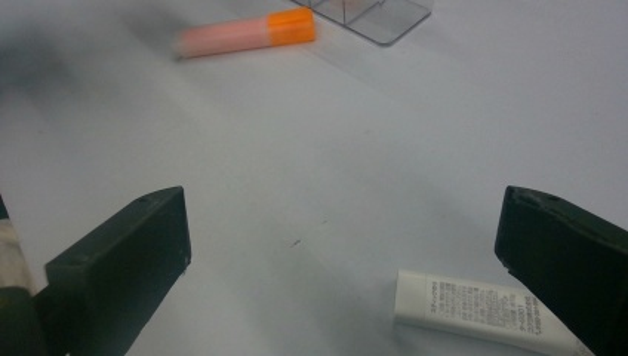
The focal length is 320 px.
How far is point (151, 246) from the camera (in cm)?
7.1
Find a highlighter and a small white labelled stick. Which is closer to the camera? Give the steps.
Highlighter: at (248, 34), depth ~ 25.1 cm
Small white labelled stick: at (482, 312), depth ~ 12.2 cm
Depths: 12.2 < 25.1
Closer: small white labelled stick
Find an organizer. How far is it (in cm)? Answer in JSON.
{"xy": [378, 18], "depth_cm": 25.9}
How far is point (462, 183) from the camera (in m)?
0.175
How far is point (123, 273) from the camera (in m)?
0.062
